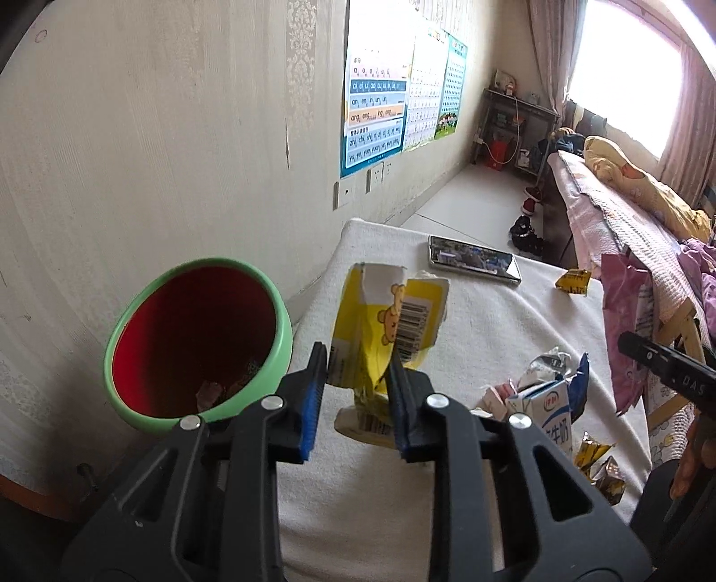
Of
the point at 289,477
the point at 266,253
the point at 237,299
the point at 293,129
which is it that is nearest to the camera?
the point at 289,477

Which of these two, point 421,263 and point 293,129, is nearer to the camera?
point 421,263

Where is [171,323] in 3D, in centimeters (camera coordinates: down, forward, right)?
(6.4, 34.4, -28.0)

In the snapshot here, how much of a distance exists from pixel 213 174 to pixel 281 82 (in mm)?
224

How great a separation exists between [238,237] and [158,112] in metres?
0.312

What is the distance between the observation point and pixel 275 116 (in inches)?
17.95

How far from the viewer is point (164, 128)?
286mm

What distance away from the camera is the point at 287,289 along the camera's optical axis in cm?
76.5

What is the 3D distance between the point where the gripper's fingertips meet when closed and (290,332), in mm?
171

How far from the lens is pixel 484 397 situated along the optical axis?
0.243 meters

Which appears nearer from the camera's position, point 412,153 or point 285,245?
point 285,245

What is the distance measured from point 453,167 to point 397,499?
1.991 meters

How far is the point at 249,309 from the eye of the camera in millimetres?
365

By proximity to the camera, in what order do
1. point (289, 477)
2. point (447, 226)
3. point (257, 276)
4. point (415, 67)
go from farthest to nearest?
point (447, 226), point (415, 67), point (257, 276), point (289, 477)

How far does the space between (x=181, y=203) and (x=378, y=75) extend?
64.4 cm

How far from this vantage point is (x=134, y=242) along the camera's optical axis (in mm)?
328

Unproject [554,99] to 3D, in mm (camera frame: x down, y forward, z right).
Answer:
(-1660, 1594, 1806)

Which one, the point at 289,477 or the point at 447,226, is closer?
the point at 289,477

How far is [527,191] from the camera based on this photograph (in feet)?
5.939

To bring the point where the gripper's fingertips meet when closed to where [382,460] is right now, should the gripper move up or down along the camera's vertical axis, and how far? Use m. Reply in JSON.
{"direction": "down", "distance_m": 0.126}

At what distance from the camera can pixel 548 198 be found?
4.849 ft

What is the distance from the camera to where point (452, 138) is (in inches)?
58.80

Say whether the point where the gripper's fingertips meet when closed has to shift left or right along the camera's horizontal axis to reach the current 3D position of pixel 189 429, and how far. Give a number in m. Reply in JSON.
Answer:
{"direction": "left", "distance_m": 0.047}

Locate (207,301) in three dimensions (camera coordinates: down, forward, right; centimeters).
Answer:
(3.1, 36.7, -22.2)

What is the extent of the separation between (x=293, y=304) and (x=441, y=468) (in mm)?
791

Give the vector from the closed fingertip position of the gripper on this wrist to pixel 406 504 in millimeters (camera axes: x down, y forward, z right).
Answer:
(158, 46, 43)

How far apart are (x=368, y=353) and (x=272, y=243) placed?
22.94 inches
